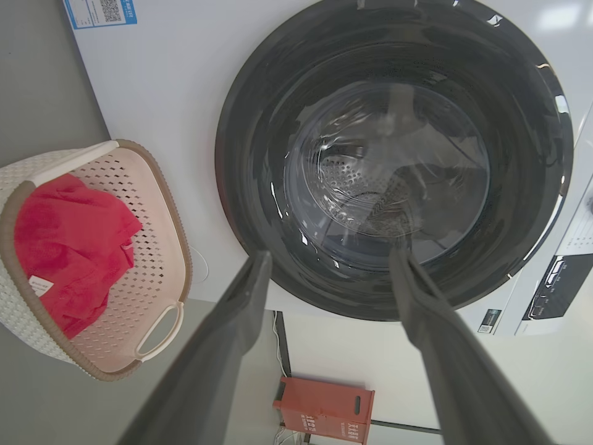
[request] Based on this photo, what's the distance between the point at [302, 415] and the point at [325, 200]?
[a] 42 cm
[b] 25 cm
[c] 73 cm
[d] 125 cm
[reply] d
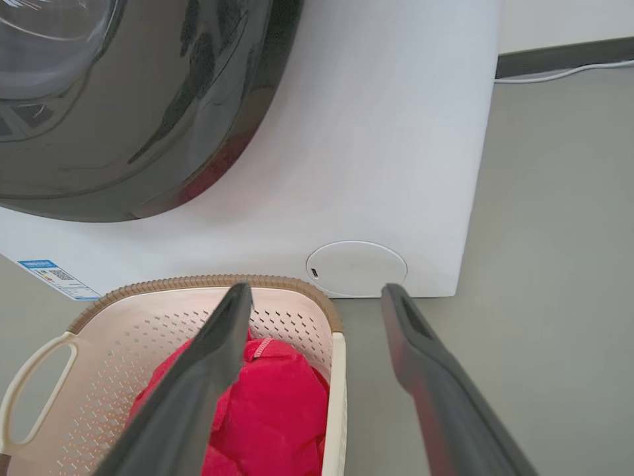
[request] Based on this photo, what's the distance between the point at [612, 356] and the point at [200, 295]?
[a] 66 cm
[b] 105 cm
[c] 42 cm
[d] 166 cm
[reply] c
